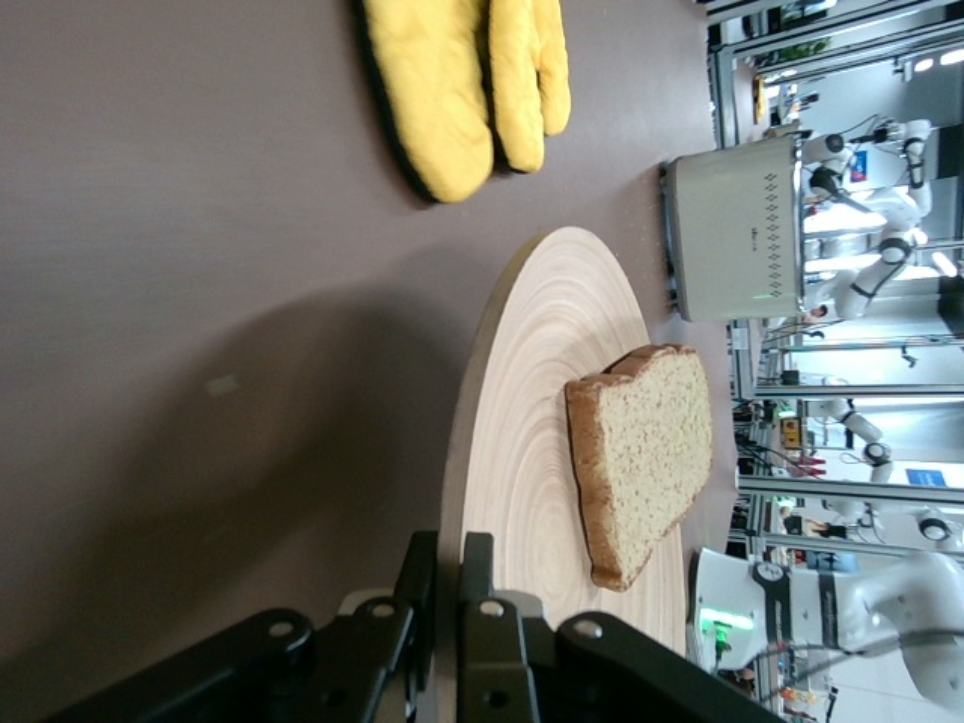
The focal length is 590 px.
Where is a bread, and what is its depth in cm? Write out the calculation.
Position in the image: (640, 425)
Edge pixels: (631, 354), (656, 543)
Size in the image = sqrt((656 - 631)^2 + (543 - 354)^2) = 191 px
Real size: about 10.3 cm
Distance from the camera = focal length * real size / size in the image = 590 * 10.3 / 191 = 31.8 cm
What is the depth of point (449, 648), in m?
0.138
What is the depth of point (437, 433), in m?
0.320
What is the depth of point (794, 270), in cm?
79.3
